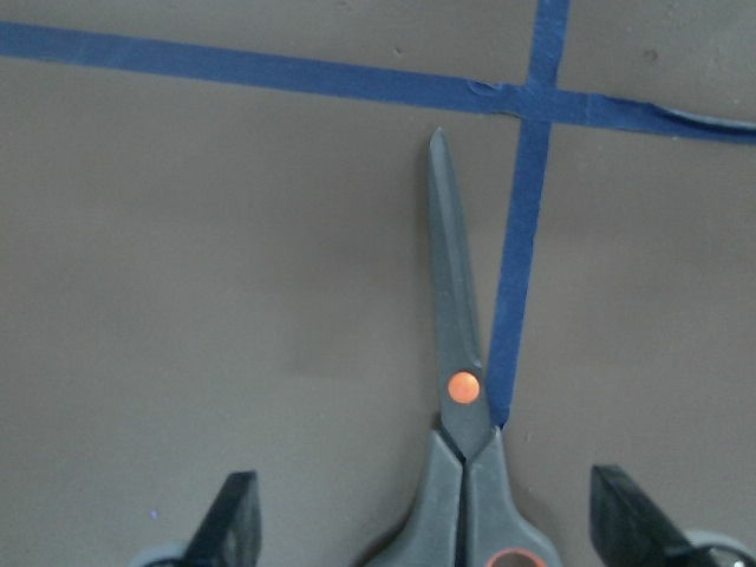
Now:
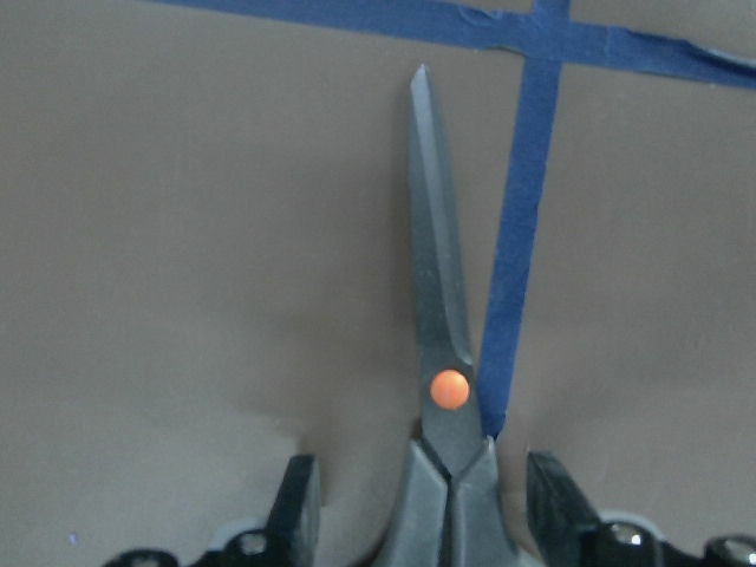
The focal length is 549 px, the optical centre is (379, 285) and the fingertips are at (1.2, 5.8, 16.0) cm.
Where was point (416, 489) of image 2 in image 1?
[436, 469]
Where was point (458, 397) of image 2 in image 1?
[470, 394]
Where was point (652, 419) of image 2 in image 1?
[634, 412]
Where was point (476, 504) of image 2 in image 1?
[486, 482]
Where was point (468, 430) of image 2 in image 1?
[479, 421]
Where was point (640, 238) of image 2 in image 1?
[619, 263]
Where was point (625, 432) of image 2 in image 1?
[612, 423]
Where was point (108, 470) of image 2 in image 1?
[183, 457]
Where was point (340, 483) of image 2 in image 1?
[375, 466]
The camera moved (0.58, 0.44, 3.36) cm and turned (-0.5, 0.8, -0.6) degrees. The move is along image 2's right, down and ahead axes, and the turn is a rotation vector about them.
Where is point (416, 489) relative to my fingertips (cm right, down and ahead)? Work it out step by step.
Match in image 1: (436, 469)
Lens distortion: small
Corrected for the turn = (436, 469) rotated by (0.5, -0.8, 0.6) degrees = (426, 464)
Shift in y = 464 - 489 = -25 px
Pixels from centre = 464 - 285 = 179 px
Depth = (focal length · move down - pixels from centre · move ahead) / shift = (549 · 0.44 - 179 · 3.36) / (-25) = (241.56 - 601.44) / (-25) = -359.88 / (-25) = 14.4 cm
Right of the camera = (x - centre x) · depth / focal length = (416 - 379) · 14.4 / 549 = 1.0 cm
Down from the camera = (y - centre y) · depth / focal length = (489 - 285) · 14.4 / 549 = 5.4 cm
Offset = (right, down, depth) - fingertips = (1.0, 5.4, 14.4) - (1.2, 5.8, 16.0) = (-0.2, -0.4, -1.6) cm
Would closing now pinch that exact spot? yes
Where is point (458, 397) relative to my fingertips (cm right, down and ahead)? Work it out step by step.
Match in image 1: (470, 394)
Lens distortion: small
Corrected for the turn = (470, 394) rotated by (0.5, -0.8, 0.6) degrees = (461, 390)
Shift in y = 390 - 397 = -7 px, too small to triangulate
Depth ≈ 14.3 cm
Right of the camera = (x - centre x) · depth / focal length = (458 - 379) · 14.3 / 549 = 2.1 cm
Down from the camera = (y - centre y) · depth / focal length = (397 - 285) · 14.3 / 549 = 2.9 cm
Offset = (right, down, depth) - fingertips = (2.1, 2.9, 14.3) - (1.2, 5.8, 16.0) = (0.9, -2.9, -1.7) cm
Would closing now pinch that exact spot? no
